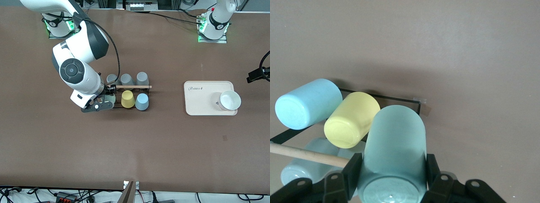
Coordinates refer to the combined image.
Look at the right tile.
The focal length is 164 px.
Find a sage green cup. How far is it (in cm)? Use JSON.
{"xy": [394, 156], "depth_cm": 12.5}
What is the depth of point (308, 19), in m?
0.354
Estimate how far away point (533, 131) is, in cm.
36.9
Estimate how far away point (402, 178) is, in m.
0.116
